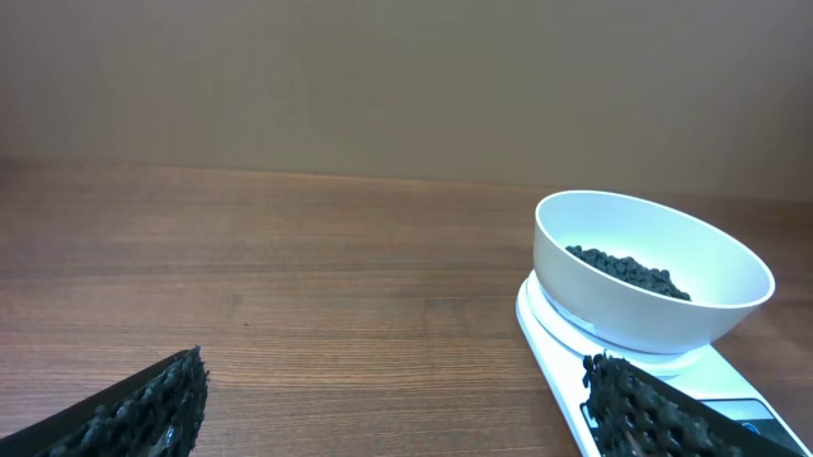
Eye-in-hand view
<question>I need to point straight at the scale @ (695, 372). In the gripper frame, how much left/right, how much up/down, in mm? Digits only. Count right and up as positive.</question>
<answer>+216, -159</answer>
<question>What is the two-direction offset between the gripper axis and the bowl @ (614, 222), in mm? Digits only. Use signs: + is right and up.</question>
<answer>+197, -95</answer>
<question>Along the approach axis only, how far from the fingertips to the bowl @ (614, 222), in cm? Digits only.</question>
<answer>28.5</answer>
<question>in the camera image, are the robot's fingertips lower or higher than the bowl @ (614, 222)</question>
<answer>lower</answer>
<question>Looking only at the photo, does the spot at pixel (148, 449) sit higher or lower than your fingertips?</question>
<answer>lower</answer>
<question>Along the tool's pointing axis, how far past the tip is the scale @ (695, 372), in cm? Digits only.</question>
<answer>15.8</answer>
